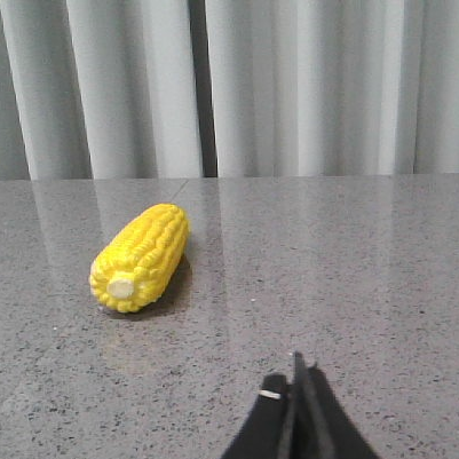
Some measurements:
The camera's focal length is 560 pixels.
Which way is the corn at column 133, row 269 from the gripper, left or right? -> Left, no doubt.
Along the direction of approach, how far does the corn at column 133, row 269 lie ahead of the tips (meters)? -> That'd be 0.244 meters.
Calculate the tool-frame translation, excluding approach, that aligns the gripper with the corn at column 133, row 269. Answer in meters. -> Shift 0.104 meters to the left and 0.063 meters down.
